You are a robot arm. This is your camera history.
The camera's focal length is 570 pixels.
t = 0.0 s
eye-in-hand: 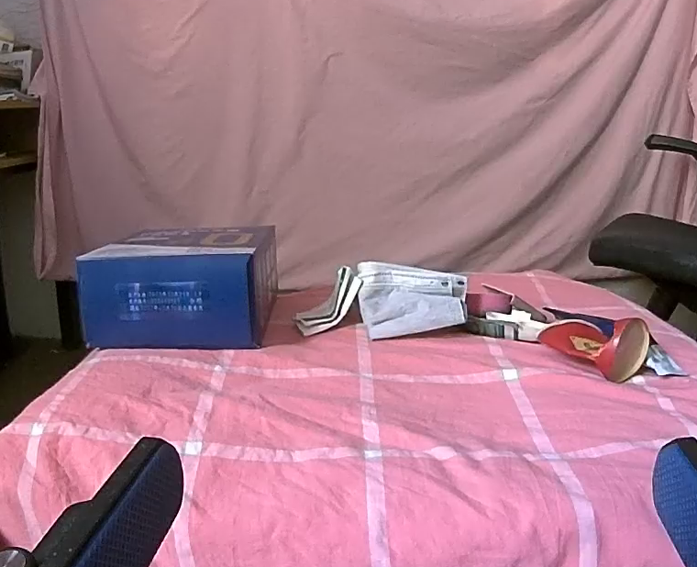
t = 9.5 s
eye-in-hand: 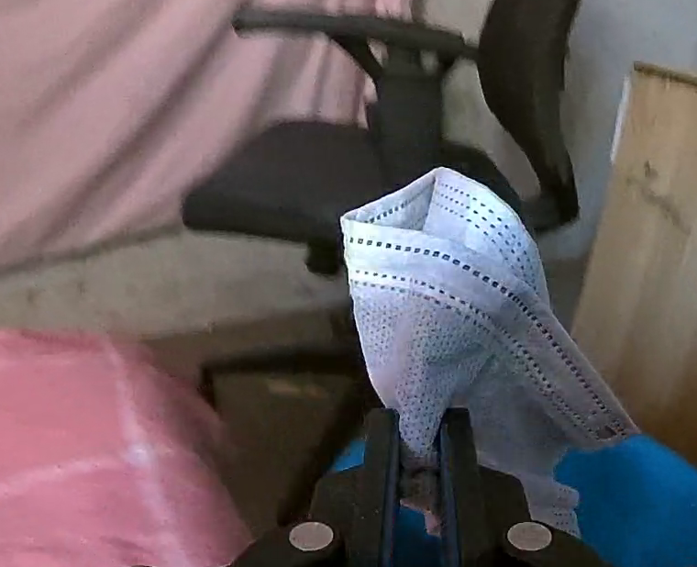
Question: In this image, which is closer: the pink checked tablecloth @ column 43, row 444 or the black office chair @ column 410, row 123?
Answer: the pink checked tablecloth

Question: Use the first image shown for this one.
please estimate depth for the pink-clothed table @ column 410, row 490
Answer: roughly 26.8 cm

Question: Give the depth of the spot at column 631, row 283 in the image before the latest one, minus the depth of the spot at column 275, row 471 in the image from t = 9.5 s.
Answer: 49.2 cm

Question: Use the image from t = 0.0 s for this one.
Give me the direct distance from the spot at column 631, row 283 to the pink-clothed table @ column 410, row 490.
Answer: roughly 135.4 cm

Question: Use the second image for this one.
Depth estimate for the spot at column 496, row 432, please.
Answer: roughly 11.1 cm

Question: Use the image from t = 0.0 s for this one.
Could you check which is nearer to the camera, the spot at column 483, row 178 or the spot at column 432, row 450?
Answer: the spot at column 432, row 450

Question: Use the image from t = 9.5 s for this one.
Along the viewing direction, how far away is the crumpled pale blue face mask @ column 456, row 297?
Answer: roughly 10.4 cm

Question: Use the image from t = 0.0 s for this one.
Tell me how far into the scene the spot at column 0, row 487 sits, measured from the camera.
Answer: roughly 26.0 cm

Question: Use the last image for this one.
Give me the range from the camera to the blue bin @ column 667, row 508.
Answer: roughly 31.1 cm

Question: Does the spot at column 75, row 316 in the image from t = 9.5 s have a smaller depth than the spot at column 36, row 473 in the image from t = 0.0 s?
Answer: no

